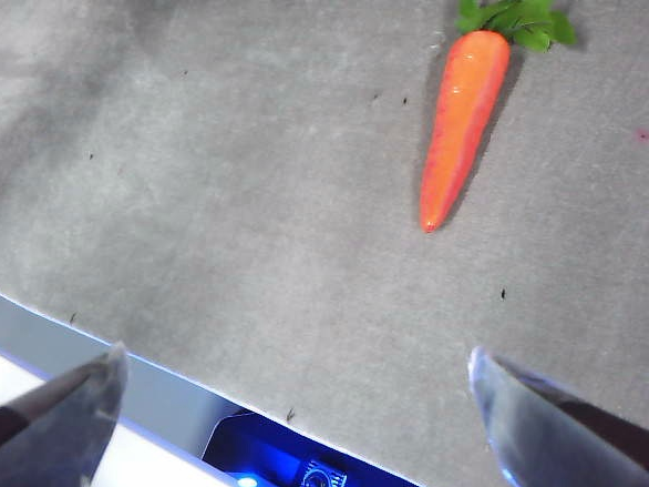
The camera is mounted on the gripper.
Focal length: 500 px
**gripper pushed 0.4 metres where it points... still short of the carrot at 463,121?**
No.

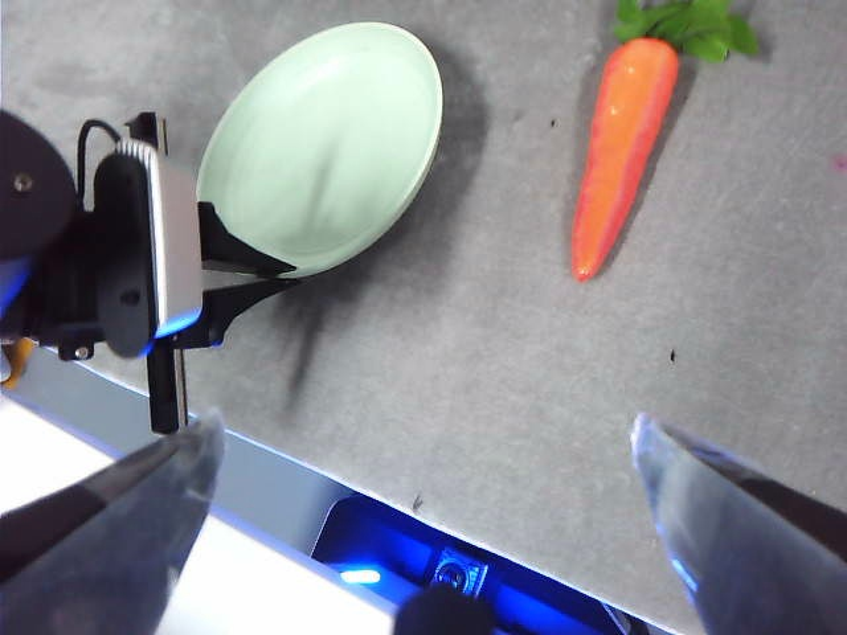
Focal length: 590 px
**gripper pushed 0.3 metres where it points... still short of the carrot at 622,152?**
No.

